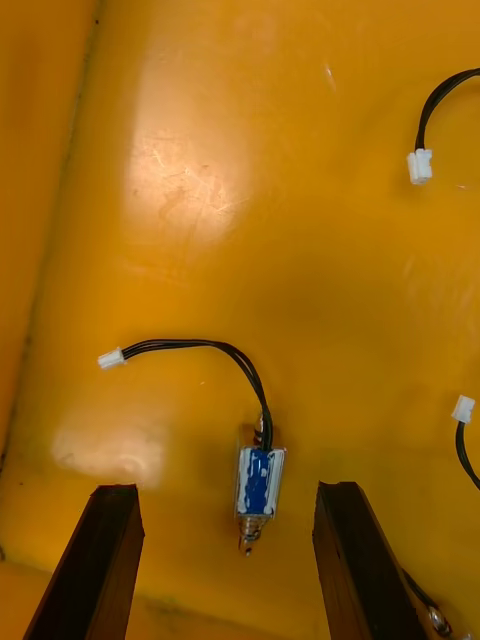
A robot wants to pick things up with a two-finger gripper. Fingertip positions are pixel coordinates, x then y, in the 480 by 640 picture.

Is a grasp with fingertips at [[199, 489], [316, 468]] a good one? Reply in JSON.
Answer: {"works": true}

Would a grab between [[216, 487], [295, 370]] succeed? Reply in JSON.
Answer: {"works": false, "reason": "slips"}

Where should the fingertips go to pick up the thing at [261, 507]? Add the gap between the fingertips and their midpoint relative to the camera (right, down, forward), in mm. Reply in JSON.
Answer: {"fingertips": [[200, 459], [314, 440]], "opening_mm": 42, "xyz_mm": [10, 50, 142]}

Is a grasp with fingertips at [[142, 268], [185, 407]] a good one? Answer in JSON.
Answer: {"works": false, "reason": "slips"}

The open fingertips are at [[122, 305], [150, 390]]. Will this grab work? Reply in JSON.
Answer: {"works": true}

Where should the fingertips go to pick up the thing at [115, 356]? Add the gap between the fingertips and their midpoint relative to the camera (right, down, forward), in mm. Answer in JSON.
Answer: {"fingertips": [[111, 277], [160, 414]], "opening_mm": 52, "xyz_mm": [-32, 13, 136]}

